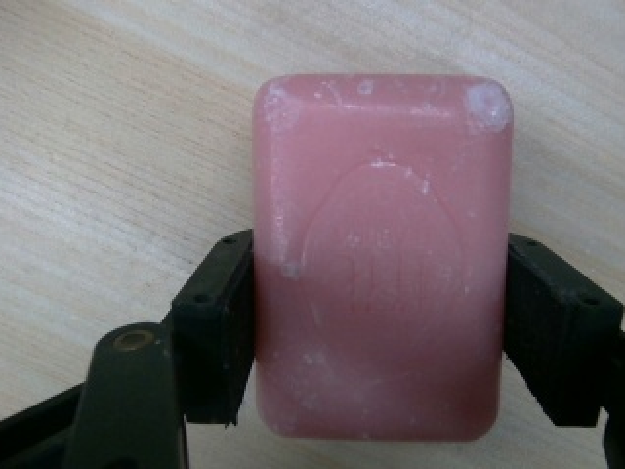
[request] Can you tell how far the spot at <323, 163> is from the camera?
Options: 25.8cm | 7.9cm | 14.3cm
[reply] 7.9cm
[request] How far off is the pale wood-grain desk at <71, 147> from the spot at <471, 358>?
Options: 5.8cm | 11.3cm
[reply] 11.3cm
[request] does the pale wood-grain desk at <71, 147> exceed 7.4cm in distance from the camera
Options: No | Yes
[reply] Yes
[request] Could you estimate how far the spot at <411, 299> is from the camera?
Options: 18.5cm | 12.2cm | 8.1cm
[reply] 8.1cm
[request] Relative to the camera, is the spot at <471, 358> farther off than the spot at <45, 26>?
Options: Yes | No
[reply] No
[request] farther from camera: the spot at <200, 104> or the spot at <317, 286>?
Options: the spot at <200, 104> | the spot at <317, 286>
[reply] the spot at <200, 104>
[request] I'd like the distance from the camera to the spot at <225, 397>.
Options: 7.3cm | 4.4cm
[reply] 7.3cm
